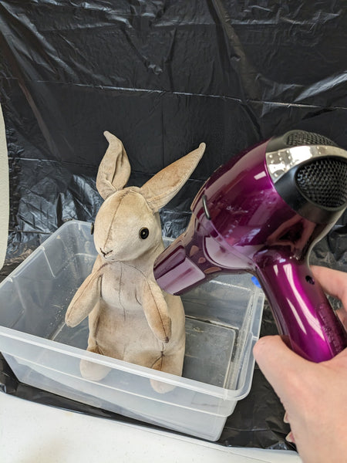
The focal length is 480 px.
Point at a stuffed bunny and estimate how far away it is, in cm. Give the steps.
Position in the image: (130, 271)
Endpoints: (121, 143), (128, 361)
Apparent size = √((128 − 121)² + (361 − 143)²) = 218 px
Actual size ≈ 26.0 cm
Depth = focal length × actual size / apparent size = 480 × 26.0 / 218 = 57.2 cm
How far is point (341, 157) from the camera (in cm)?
38.7
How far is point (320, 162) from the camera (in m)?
0.384
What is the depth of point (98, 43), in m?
0.655
